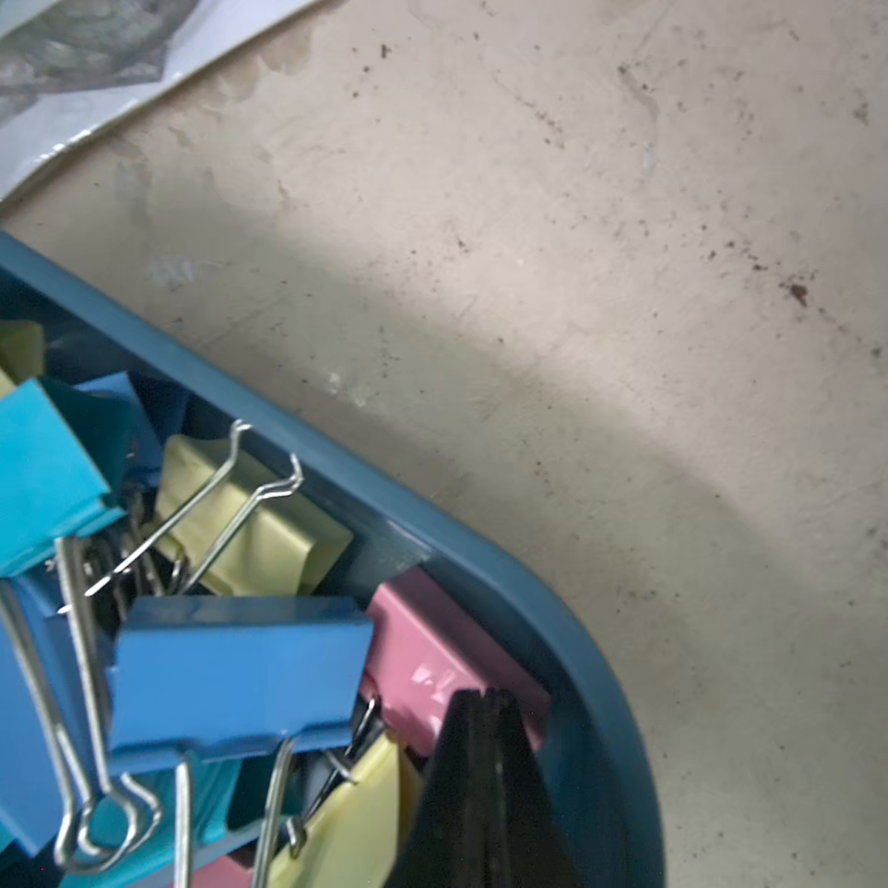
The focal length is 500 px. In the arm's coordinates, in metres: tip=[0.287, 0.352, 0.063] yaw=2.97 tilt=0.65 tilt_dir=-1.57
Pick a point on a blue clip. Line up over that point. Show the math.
Blue clip: pixel (13, 482)
Spot straight below the gripper: (499, 682)
Offset right in the image ≈ -0.109 m
Offset up in the image ≈ 0.044 m
Image right, in the arm's axes = (cos(yaw), sin(yaw)) = (cos(2.97), sin(2.97)) = (-0.985, 0.171)
Image up, in the arm's axes = (-sin(yaw), cos(yaw)) = (-0.171, -0.985)
Move = offset right * image right + offset up * image up = -0.109 * (-0.985, 0.171) + 0.044 * (-0.171, -0.985) = (0.100, -0.062) m
New position = tip + move = (0.287, 0.352) + (0.100, -0.062) = (0.387, 0.290) m
Distance to move = sqrt(0.100^2 + (-0.062)^2) = 0.118 m
Already lined up (within 0.02 m)? 0.118 >= 0.02, so no
